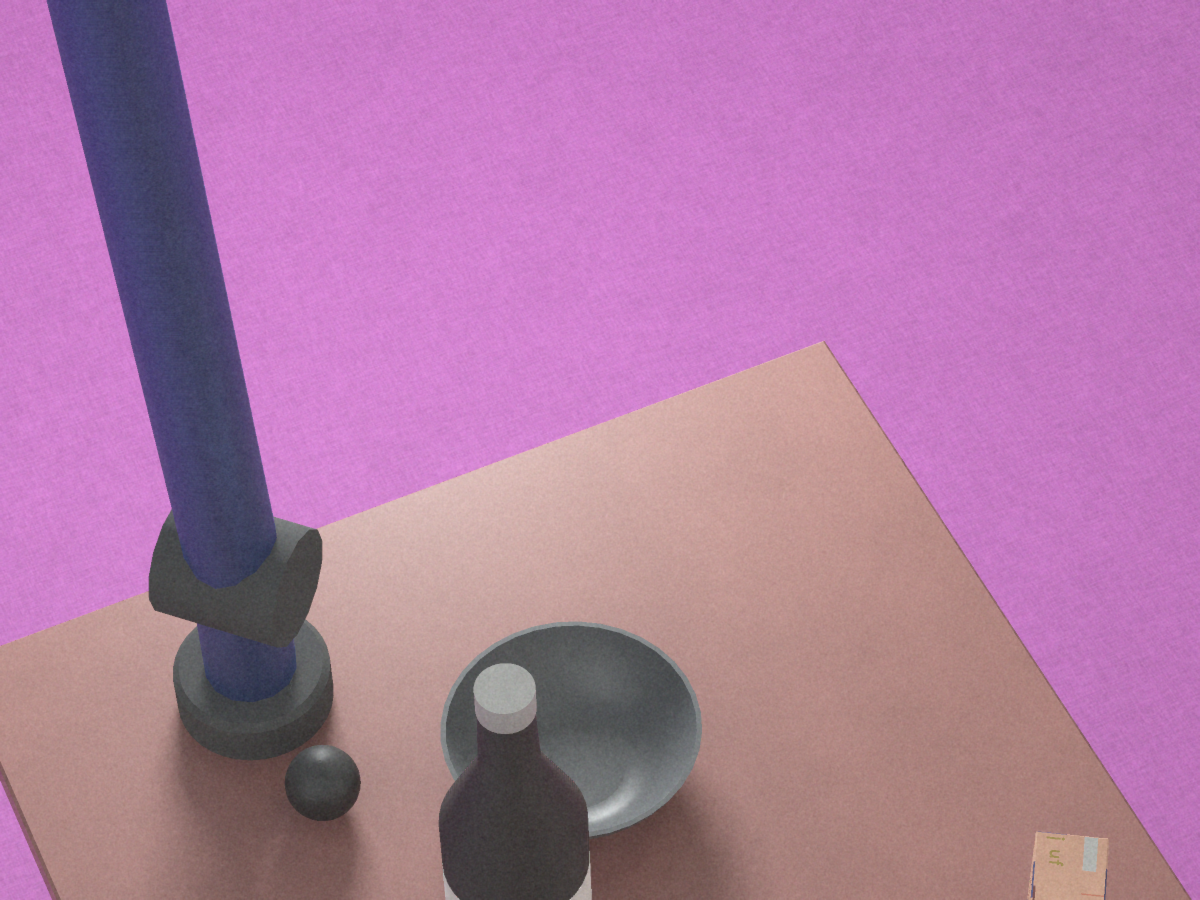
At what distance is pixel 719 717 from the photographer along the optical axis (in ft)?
7.199

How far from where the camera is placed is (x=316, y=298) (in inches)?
133.37

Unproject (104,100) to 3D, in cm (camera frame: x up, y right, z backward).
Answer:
(15.9, -22.6, -173.9)

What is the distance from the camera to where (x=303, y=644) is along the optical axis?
7.182 feet

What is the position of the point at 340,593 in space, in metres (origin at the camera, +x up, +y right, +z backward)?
(-0.085, -0.154, -2.255)

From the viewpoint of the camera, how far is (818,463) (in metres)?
2.309

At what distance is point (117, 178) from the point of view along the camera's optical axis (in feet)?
5.861

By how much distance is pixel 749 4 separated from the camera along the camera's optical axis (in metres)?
3.607

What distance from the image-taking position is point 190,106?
3538mm

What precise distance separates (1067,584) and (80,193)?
976 millimetres

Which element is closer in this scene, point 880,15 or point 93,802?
point 93,802

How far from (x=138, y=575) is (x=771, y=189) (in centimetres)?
69.2

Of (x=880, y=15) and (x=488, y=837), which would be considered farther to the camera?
(x=880, y=15)

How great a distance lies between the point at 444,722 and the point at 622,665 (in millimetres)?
113

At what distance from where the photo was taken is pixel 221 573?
2066mm

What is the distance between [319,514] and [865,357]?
0.499m
